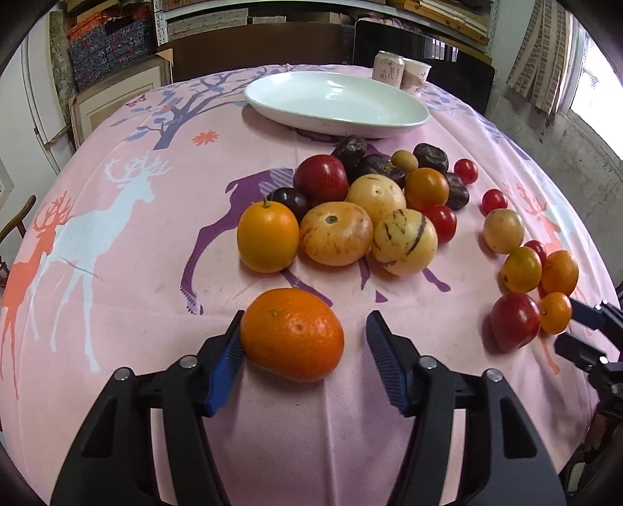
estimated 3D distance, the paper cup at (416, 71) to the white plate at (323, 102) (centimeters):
27.8
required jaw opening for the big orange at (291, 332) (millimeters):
43
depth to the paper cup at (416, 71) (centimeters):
35.9
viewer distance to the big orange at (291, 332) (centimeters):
8.6
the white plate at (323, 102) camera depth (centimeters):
30.0
